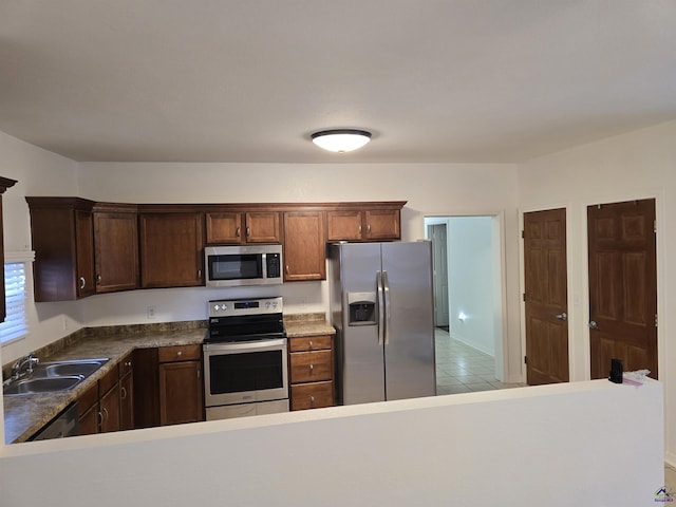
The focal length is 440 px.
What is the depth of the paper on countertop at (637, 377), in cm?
191.2
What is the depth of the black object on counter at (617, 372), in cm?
191.9
